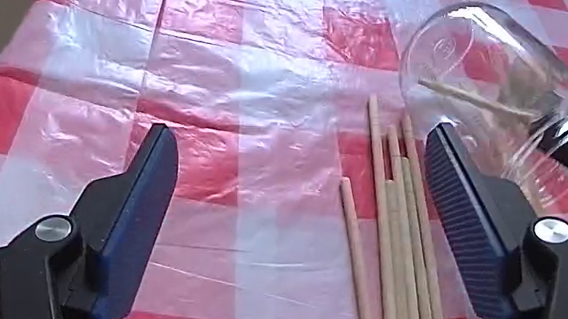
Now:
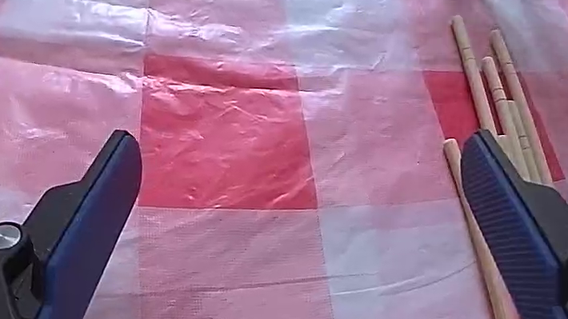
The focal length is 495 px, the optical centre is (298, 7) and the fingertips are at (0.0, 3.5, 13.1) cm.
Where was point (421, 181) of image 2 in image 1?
[319, 202]
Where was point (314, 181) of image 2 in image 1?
[238, 189]
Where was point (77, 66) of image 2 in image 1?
[93, 101]
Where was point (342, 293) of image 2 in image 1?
[245, 263]
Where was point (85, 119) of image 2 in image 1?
[94, 133]
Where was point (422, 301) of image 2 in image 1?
[305, 280]
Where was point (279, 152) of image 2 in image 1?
[218, 169]
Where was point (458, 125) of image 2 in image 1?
[355, 169]
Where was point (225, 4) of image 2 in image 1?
[198, 72]
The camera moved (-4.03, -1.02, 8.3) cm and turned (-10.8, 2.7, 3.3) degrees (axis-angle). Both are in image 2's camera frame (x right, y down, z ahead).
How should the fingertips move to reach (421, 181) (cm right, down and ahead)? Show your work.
Same point in image 1: (319, 202)
Lens distortion: large, but it has little effect on this depth
Without the rotation = (319, 202) rotated by (10.8, -2.7, -3.3) degrees = (303, 100)
Parallax in x = 303 - 421 = -118 px
Pixels from centre = 303 - 298 = 5 px
Depth = (focal length * move right - pixels from centre * move ahead) / parallax = (495 * (-4.03) - 5 * 8.3) / (-118) = (-1994.85 - 41.5) / (-118) = -2036.35 / (-118) = 17.3 cm
Right of the camera ~ 4.6 cm
Down from the camera ~ 6.5 cm
From the fingertips = (right, down, depth) - fingertips = (4.6, 6.5, 17.3) - (0.0, 3.5, 13.1) = (4.6, 3.0, 4.2) cm
Between the fingers? no
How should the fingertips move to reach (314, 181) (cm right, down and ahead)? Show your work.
Same point in image 1: (238, 189)
Lens distortion: small
Without the rotation = (238, 189) rotated by (10.8, -2.7, -3.3) degrees = (225, 93)
Parallax in x = 225 - 314 = -89 px
Pixels from centre = 225 - 298 = -73 px
Depth = (focal length * move right - pixels from centre * move ahead) / parallax = (495 * (-4.03) - (-73) * 8.3) / (-89) = (-1994.85 - (-605.9)) / (-89) = -1388.95 / (-89) = 15.6 cm
Right of the camera ~ 0.5 cm
Down from the camera ~ 5.7 cm
From the fingertips = (right, down, depth) - fingertips = (0.5, 5.7, 15.6) - (0.0, 3.5, 13.1) = (0.5, 2.2, 2.5) cm
Between the fingers? no
